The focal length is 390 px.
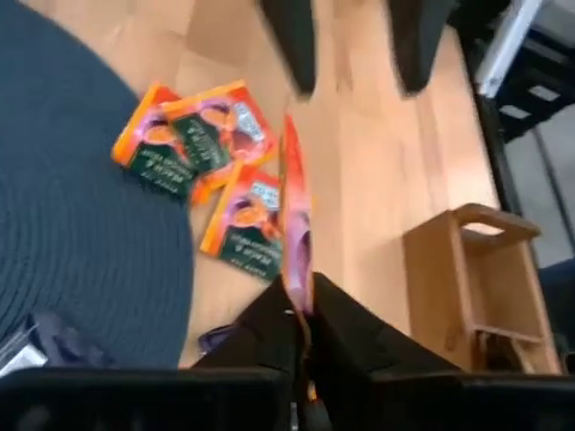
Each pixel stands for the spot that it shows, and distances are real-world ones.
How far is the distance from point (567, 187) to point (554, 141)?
0.997 feet

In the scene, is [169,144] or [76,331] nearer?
[76,331]

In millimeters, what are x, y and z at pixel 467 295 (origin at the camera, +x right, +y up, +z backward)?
(117, -52, -262)

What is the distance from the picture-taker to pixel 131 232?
0.224 meters

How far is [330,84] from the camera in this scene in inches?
14.25

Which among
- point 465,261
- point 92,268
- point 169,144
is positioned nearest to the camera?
point 92,268

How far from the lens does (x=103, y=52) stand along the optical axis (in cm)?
26.6

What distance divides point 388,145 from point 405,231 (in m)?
0.085

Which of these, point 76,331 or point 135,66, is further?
point 135,66

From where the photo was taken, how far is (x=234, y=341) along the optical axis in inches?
2.49

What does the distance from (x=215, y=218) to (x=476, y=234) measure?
0.686 feet

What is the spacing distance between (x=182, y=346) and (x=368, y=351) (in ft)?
0.572

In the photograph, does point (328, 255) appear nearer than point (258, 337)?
No

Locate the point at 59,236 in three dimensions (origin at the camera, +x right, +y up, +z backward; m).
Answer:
(-0.126, -0.012, -0.205)

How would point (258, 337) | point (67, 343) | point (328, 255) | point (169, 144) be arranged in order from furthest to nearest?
point (328, 255)
point (169, 144)
point (67, 343)
point (258, 337)

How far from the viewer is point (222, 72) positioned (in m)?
0.309

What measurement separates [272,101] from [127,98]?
11.6cm

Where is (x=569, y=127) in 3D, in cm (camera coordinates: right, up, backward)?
(166.9, 52.3, -242.5)

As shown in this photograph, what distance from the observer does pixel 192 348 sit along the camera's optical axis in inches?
8.43

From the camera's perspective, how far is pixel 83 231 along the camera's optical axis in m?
0.211

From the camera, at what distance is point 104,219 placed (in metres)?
0.220

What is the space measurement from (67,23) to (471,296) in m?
0.366

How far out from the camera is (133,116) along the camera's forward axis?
0.245 metres
